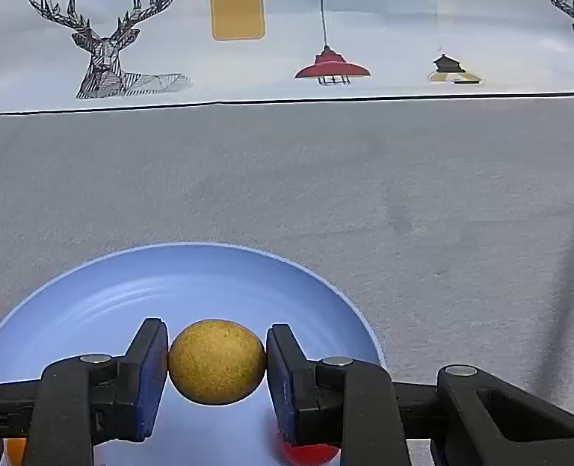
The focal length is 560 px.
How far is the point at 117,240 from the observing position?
1.235ft

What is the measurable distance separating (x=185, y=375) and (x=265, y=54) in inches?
21.29

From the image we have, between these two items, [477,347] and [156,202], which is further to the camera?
[156,202]

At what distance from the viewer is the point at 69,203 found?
16.13 inches

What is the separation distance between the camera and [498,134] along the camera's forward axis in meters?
0.492

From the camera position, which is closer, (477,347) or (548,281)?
(477,347)

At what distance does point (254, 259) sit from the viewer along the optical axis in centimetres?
32.5

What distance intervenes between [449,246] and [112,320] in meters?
0.224

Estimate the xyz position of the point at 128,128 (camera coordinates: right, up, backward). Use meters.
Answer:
(-0.148, 0.099, -0.507)

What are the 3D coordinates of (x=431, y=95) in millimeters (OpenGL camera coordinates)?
(153, 140, -559)

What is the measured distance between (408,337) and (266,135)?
0.249 metres

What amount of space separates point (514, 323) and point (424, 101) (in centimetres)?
29.7

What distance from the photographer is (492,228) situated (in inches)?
15.20

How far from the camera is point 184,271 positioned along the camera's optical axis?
32.8 centimetres

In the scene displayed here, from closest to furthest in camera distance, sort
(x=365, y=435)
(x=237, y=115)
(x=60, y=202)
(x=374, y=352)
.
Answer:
(x=365, y=435) → (x=374, y=352) → (x=60, y=202) → (x=237, y=115)

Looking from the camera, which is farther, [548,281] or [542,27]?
[542,27]

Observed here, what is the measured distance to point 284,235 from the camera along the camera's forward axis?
0.383 metres

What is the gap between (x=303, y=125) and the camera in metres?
0.508

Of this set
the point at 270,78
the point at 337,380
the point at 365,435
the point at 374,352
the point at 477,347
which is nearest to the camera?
the point at 365,435

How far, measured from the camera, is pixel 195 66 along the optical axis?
1.996ft

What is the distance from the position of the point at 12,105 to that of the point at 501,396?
0.600 metres

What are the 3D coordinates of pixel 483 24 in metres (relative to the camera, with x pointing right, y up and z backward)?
(0.246, 0.250, -0.624)

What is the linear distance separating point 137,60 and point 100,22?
70mm
